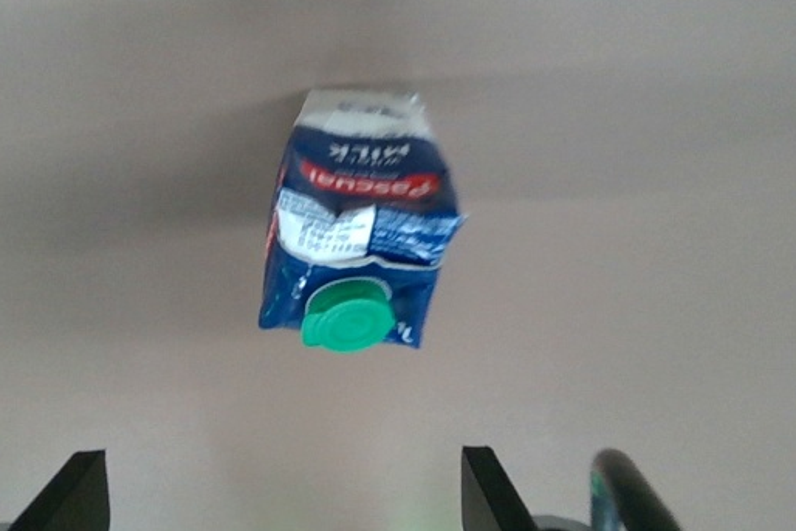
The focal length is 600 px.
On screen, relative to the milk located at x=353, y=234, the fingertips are lower.
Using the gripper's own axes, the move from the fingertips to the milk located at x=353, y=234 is 21 mm to the right, 56 mm up and 50 mm forward.
